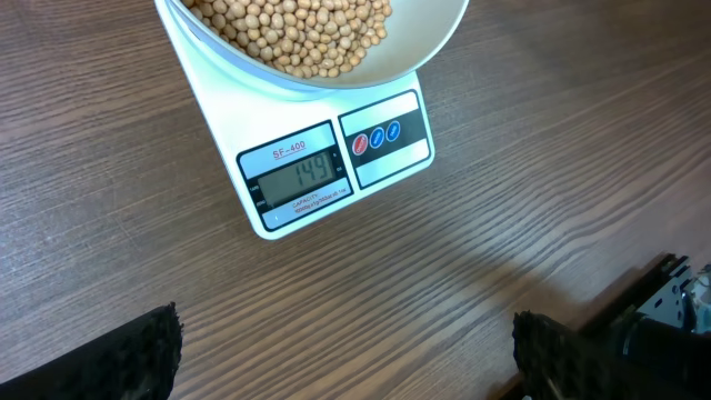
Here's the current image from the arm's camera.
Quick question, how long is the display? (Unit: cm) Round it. 5
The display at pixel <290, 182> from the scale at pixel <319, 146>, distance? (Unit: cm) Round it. 3
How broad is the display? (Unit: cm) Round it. 2
